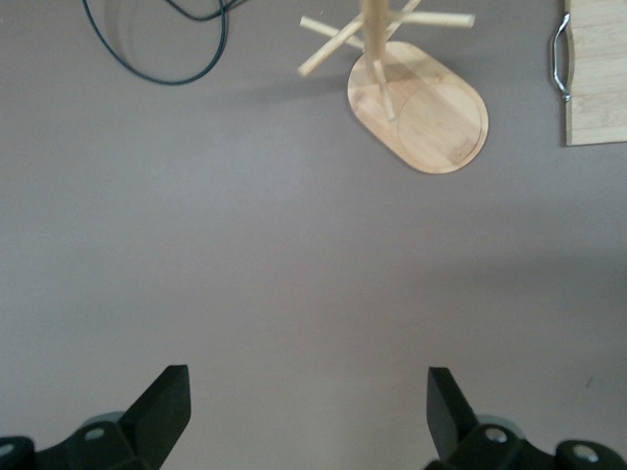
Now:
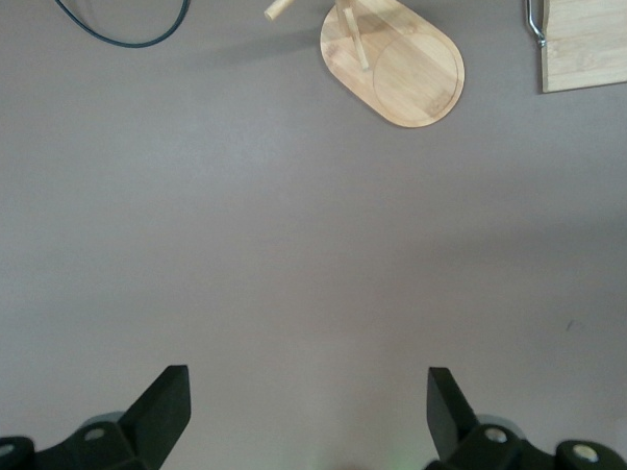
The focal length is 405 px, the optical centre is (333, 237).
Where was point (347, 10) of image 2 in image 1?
[376, 63]
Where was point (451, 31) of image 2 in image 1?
[476, 83]
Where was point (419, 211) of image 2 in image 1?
[437, 256]
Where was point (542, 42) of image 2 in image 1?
[566, 97]
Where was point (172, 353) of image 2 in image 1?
hidden
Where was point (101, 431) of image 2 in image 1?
on the gripper
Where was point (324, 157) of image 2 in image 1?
[345, 198]
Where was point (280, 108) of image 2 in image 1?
[305, 149]
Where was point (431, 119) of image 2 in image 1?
[453, 166]
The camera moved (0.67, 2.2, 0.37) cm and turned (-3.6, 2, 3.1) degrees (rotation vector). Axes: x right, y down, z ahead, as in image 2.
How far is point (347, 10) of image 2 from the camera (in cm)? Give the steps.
In image 1: (376, 63)
Lens distortion: small
Without the rotation = (376, 63) rotated by (3.6, -2, -3.1) degrees = (352, 31)
Shift in y = 31 - 10 = 21 px
Pixels from centre = 31 - 237 = -206 px
Depth = (focal length * move down - pixels from centre * move ahead) / shift = (405 * 2.2 - (-206) * 0.37) / 21 = (891 - (-76.22)) / 21 = 967.22 / 21 = 46.1 cm
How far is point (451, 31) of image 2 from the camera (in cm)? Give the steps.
In image 1: (476, 83)
Lens distortion: small
Without the rotation = (476, 83) rotated by (3.6, -2, -3.1) degrees = (455, 48)
Shift in y = 48 - 31 = 17 px
Pixels from centre = 48 - 237 = -189 px
Depth = (focal length * move down - pixels from centre * move ahead) / shift = (405 * 2.2 - (-189) * 0.37) / 17 = (891 - (-69.93)) / 17 = 960.93 / 17 = 56.5 cm
